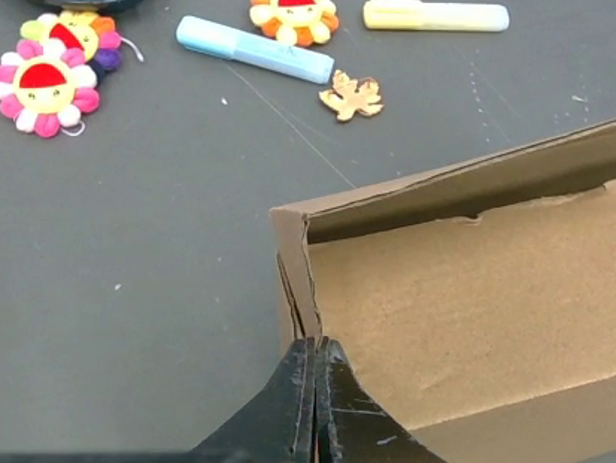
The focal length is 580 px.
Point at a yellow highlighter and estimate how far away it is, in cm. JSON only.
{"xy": [384, 14], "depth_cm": 45.7}
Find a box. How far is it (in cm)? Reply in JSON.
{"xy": [552, 302], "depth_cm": 17.0}
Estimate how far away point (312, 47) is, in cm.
45.1
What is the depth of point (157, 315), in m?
0.345
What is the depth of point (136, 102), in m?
0.414
